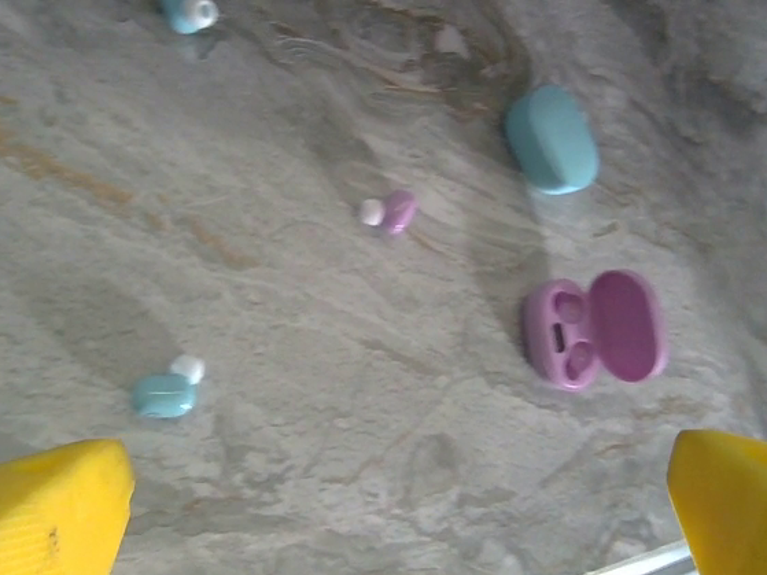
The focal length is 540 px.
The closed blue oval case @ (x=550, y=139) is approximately 4.6 centimeters in width.
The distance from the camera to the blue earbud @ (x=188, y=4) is 20.5 centimeters.
